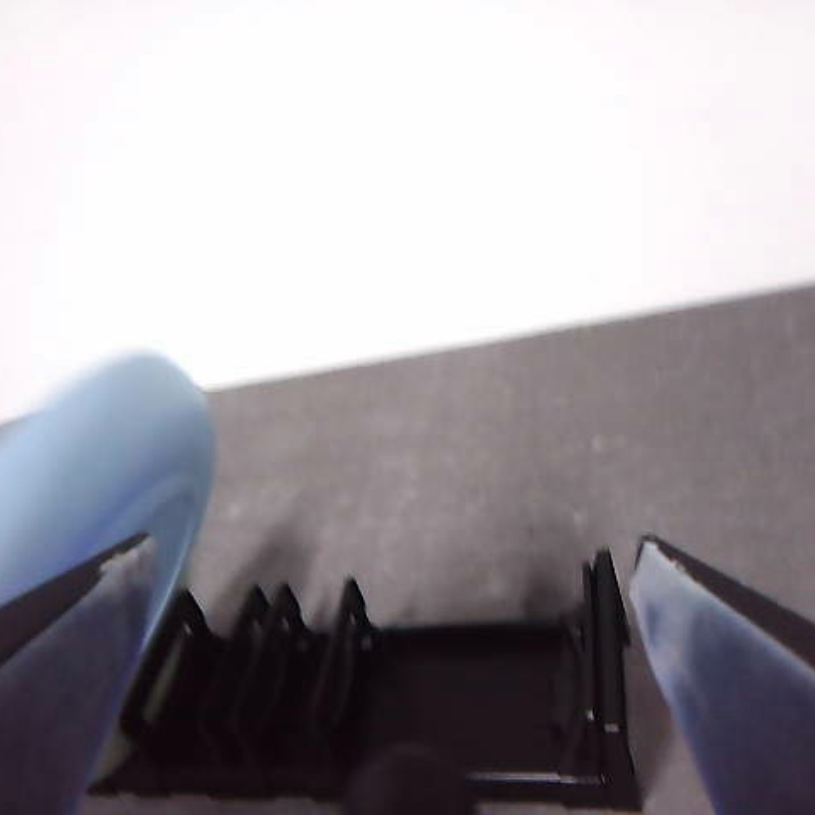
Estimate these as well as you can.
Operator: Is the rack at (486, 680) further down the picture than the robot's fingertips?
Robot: yes
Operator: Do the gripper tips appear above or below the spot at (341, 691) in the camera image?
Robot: above
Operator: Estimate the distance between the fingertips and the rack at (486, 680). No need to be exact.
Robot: 41 cm
